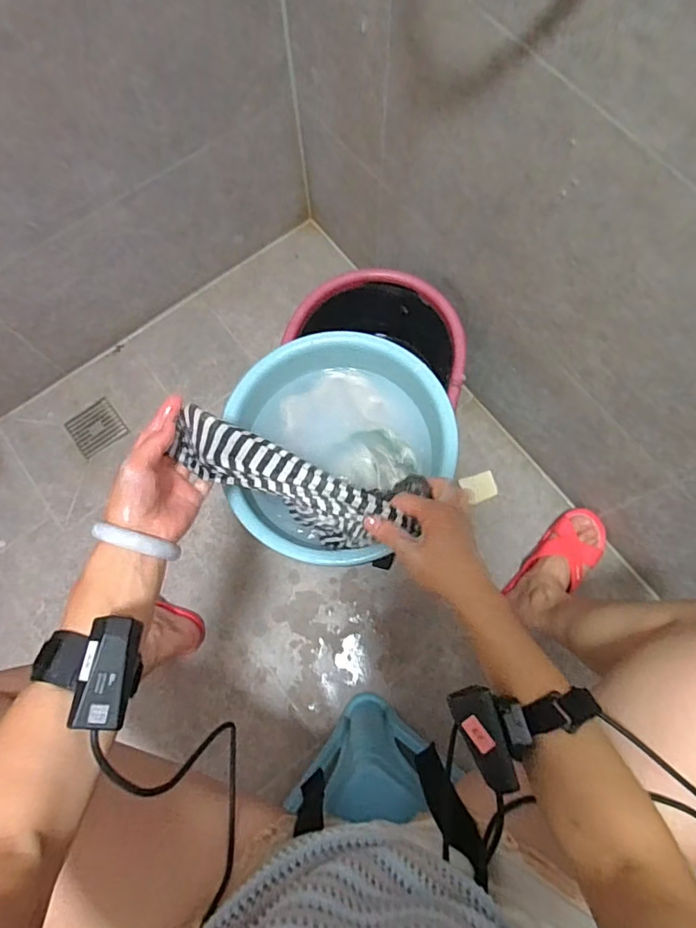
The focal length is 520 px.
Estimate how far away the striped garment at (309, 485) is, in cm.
51.7
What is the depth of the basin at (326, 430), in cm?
64.6
